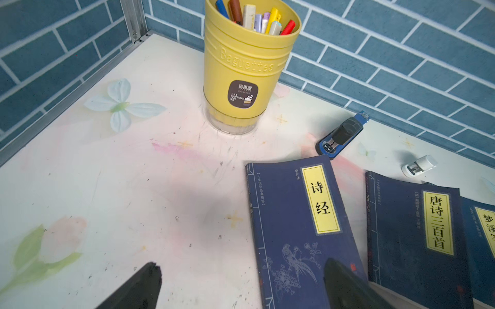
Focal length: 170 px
**Horizontally speaking, would a leftward step take the gripper toward the cover at (301, 228)? Return a boolean.**
False

**Which way, up or down in the image, would the yellow cup at (246, 56) have to slide to end up at the cover at (301, 228)?**
Down.

